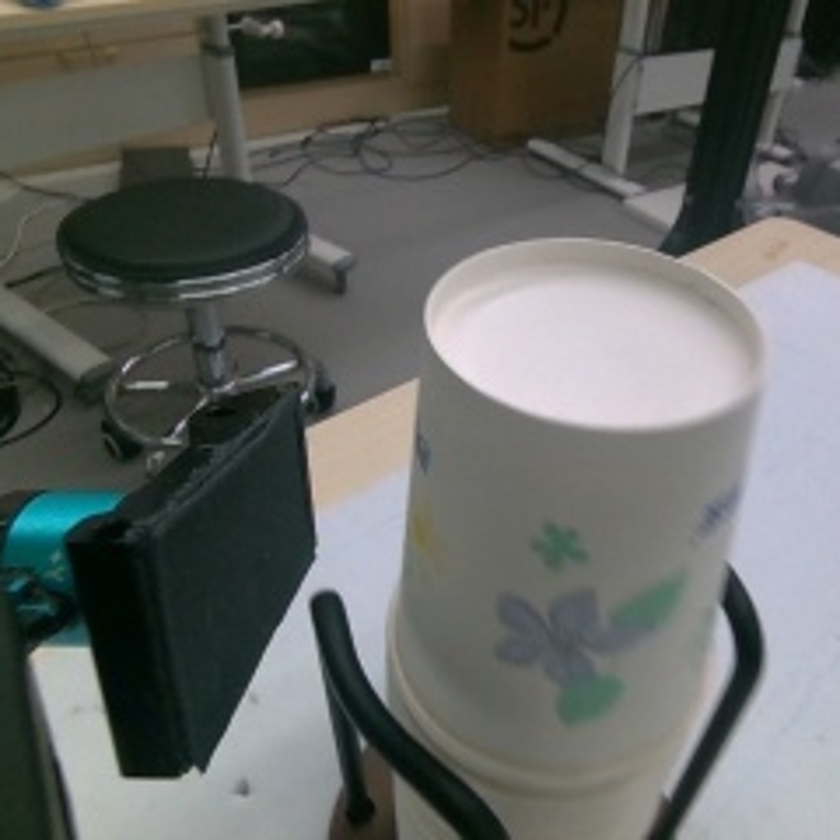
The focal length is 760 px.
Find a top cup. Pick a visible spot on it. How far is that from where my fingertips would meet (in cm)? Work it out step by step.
Where the fingertips would meet: at (600, 469), depth ≈ 11.4 cm
Top cup: at (582, 526), depth ≈ 10.9 cm
Ahead = object depth - fingertip depth = 10.9 - 11.4 = -0.5 cm
Right of the fingertips ≈ -0.3 cm
Down from the fingertips ≈ 0.8 cm
Total distance = √(ahead² + right² + down²) = √((-0.5)² + (-0.3)² + 0.8²) = 1.0 cm
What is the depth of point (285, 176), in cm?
216.6
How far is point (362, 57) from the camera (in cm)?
250.6
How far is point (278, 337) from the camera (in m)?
1.42
